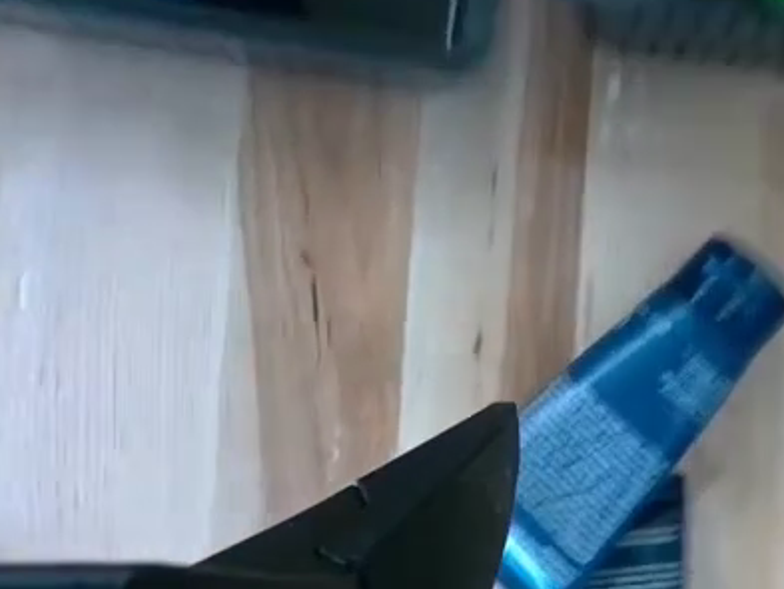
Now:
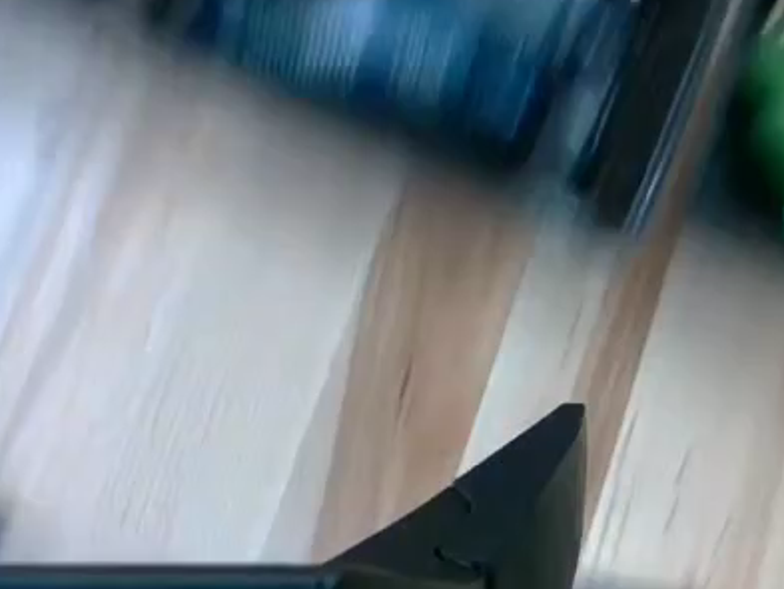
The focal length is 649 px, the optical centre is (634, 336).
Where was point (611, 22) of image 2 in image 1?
out of view
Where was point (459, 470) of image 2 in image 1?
[404, 384]
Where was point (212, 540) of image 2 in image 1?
[157, 516]
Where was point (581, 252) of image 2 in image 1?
[480, 100]
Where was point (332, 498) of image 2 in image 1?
[271, 445]
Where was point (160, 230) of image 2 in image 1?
out of view
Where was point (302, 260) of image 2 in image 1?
[159, 192]
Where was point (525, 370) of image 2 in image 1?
[449, 255]
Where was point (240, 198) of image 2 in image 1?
[67, 138]
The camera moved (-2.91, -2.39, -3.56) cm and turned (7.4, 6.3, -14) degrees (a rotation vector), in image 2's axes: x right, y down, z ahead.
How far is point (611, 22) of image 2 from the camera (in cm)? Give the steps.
In image 1: out of view, so can't triangulate
Estimated depth ≈ 21.0 cm
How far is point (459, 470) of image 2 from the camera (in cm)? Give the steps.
In image 1: (404, 384)
Lens distortion: small
With the camera's turn undone = (404, 384) rotated by (-7.4, -6.3, 14) degrees = (301, 403)
Parallax in x = 301 - 459 = -158 px
Pixels from centre = 301 - 634 = -333 px
Depth = (focal length · move right - pixels from centre · move ahead) / parallax = (649 · (-2.91) - (-333) · (-3.56)) / (-158) = (-1888.59 - 1185.48) / (-158) = -3074.07 / (-158) = 19.5 cm
